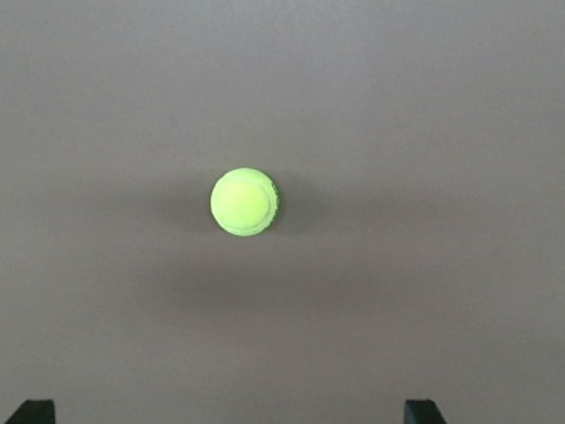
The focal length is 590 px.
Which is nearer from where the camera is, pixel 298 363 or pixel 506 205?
pixel 506 205

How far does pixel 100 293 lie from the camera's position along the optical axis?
633 mm

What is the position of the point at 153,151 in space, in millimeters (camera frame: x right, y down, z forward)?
(-131, -62, 596)

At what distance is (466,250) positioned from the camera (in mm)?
622

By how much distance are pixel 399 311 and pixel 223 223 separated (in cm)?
21.5

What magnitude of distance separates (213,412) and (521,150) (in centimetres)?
43.3

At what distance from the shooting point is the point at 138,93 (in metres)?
0.581

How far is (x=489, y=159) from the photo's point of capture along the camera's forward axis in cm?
59.8

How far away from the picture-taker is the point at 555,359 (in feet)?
2.137

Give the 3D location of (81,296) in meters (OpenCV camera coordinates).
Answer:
(-0.216, 0.091, 0.634)

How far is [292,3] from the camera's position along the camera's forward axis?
0.560 meters

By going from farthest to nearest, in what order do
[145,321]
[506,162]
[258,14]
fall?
[145,321] > [506,162] > [258,14]

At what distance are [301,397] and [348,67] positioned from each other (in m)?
0.359

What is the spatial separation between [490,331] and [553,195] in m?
0.158

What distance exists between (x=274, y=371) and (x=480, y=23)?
0.418 meters

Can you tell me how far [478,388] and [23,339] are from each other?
0.501 metres

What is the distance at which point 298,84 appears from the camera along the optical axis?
1.903 ft

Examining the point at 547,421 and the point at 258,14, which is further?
the point at 547,421

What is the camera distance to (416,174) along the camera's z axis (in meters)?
0.602

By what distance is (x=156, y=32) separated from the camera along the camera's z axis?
567mm

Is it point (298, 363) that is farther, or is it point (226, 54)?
point (298, 363)

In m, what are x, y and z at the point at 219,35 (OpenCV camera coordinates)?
(-0.062, -0.172, 0.568)

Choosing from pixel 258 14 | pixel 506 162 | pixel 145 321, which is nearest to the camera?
pixel 258 14
